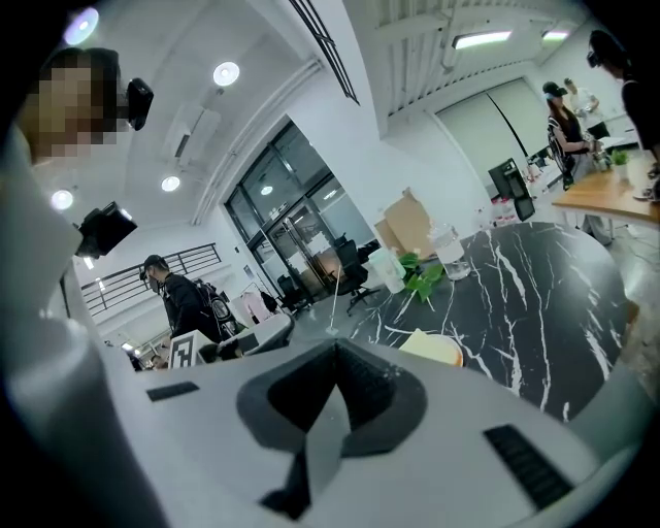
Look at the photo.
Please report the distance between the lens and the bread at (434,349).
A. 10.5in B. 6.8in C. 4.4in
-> A
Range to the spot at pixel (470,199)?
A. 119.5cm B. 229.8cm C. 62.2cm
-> B
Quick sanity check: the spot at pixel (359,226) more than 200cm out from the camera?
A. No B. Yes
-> B
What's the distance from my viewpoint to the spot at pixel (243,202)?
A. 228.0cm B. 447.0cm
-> B
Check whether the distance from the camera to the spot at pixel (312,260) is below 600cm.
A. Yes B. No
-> A
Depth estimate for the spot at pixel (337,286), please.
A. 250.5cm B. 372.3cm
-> A
